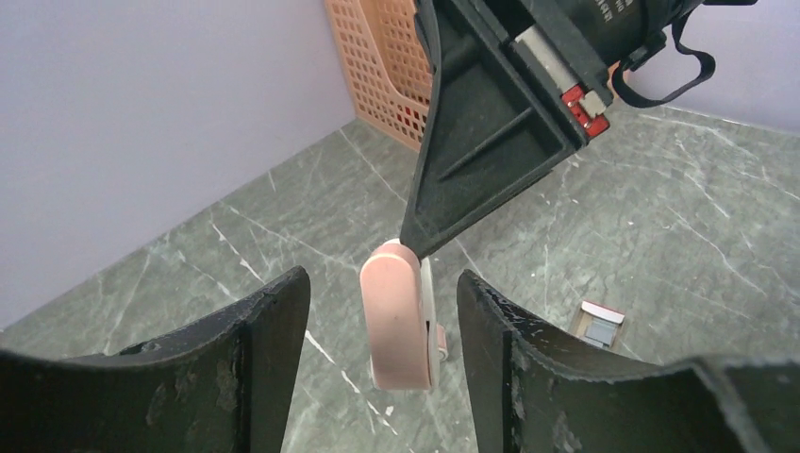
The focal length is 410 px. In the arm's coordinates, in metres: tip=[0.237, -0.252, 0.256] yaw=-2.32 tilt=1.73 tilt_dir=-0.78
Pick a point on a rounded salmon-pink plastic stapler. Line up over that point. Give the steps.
Rounded salmon-pink plastic stapler: at (404, 330)
Going straight down, the gripper lands at: (386, 291)
Gap right in the picture: about 0.004 m
Gap up in the picture: about -0.007 m
Picture right, in the arm's axes = (cos(yaw), sin(yaw)) = (cos(-2.32), sin(-2.32)) = (-0.681, -0.732)
Picture up, in the arm's axes = (-sin(yaw), cos(yaw)) = (0.732, -0.681)
Move = gap right * picture right + gap up * picture up = 0.004 * (-0.681, -0.732) + (-0.007) * (0.732, -0.681) = (-0.008, 0.002) m
New position = tip + move = (0.237, -0.252) + (-0.008, 0.002) = (0.229, -0.250) m
Distance to move = sqrt((-0.008)^2 + 0.002^2) = 0.008 m
Lined up before the move (within 0.02 m)? 0.008 < 0.02, so yes
